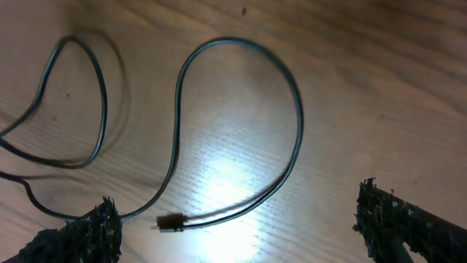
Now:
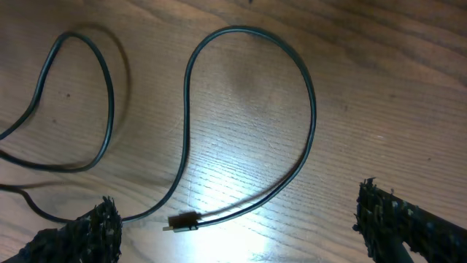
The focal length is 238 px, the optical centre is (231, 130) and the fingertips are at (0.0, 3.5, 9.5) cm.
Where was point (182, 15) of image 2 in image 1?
[175, 24]
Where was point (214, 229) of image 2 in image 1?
[200, 233]
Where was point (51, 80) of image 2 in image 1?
[52, 80]
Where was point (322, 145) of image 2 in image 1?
[307, 161]
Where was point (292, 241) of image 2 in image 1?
[273, 250]
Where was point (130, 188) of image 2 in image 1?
[123, 187]
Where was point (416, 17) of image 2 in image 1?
[410, 39]
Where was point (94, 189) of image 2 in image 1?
[90, 185]
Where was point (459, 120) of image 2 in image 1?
[449, 145]
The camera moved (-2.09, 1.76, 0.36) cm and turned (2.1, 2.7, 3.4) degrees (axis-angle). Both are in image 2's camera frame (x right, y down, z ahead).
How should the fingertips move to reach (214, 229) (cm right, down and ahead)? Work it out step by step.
Match in image 1: (200, 233)
Lens distortion: small
Without the rotation = (200, 233) rotated by (-2.1, -2.7, -3.4) degrees = (194, 246)
Disparity in x = 194 - 214 = -20 px
Pixels from centre = 194 - 231 = -37 px
Depth = (focal length * move right - pixels from centre * move ahead) / disparity = (238 * (-2.09) - (-37) * 0.36) / (-20) = (-497.42 - (-13.32)) / (-20) = -484.1 / (-20) = 24.2 cm
Right of the camera = (x - centre x) * depth / focal length = (214 - 231) * 24.2 / 238 = -1.7 cm
Down from the camera = (y - centre y) * depth / focal length = (229 - 130) * 24.2 / 238 = 10.1 cm
Offset = (right, down, depth) - fingertips = (-1.7, 10.1, 24.2) - (0.0, 3.5, 9.5) = (-1.7, 6.6, 14.7) cm
Is that point where the fingertips would close? no
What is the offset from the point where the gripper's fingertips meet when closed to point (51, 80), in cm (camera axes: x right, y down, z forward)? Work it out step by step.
Match in image 1: (52, 80)
Lens distortion: small
Without the rotation = (52, 80) rotated by (-2.1, -2.7, -3.4) degrees = (32, 99)
Disparity in x = 32 - 51 = -19 px
Pixels from centre = 32 - 231 = -199 px
Depth = (focal length * move right - pixels from centre * move ahead) / disparity = (238 * (-2.09) - (-199) * 0.36) / (-19) = (-497.42 - (-71.64)) / (-19) = -425.78 / (-19) = 22.4 cm
Right of the camera ≈ -17.2 cm
Down from the camera ≈ -4.7 cm
Offset = (right, down, depth) - fingertips = (-17.2, -4.7, 22.4) - (0.0, 3.5, 9.5) = (-17.2, -8.2, 12.9) cm
Is that point where the fingertips would close? no
